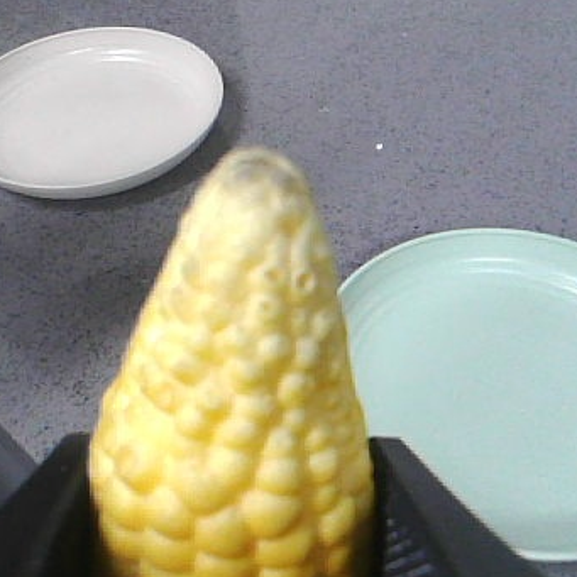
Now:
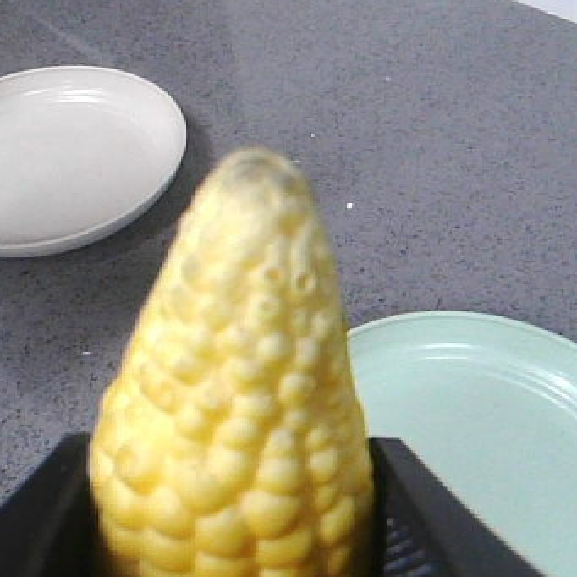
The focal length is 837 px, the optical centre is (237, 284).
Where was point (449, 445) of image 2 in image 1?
[489, 344]
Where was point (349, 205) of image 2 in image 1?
[378, 146]
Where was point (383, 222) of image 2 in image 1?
[411, 160]
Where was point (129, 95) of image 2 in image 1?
[162, 54]
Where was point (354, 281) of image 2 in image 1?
[389, 212]
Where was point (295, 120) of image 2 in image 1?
[320, 74]
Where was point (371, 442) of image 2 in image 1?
on the gripper
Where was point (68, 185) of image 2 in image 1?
[112, 135]
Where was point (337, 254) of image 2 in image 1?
[371, 189]
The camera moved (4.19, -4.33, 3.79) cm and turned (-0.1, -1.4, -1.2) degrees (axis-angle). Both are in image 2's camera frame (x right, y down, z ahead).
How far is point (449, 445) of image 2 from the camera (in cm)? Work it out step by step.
Same point in image 1: (489, 344)
Lens distortion: small
Without the rotation = (489, 344) rotated by (0.1, 1.4, 1.2) degrees = (510, 349)
Parallax in y = 349 - 445 = -96 px
Pixels from centre = 349 - 284 = 65 px
Depth = (focal length * move down - pixels from centre * move ahead) / parallax = (837 * (-4.33) - 65 * 3.79) / (-96) = (-3624.21 - 246.35) / (-96) = -3870.56 / (-96) = 40.3 cm
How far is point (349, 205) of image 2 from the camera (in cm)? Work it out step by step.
Same point in image 1: (378, 146)
Lens distortion: small
Without the rotation = (378, 146) rotated by (0.1, 1.4, 1.2) degrees = (402, 147)
Parallax in y = 147 - 205 = -58 px
Pixels from centre = 147 - 284 = -137 px
Depth = (focal length * move down - pixels from centre * move ahead) / parallax = (837 * (-4.33) - (-137) * 3.79) / (-58) = (-3624.21 - (-519.23)) / (-58) = -3104.98 / (-58) = 53.5 cm
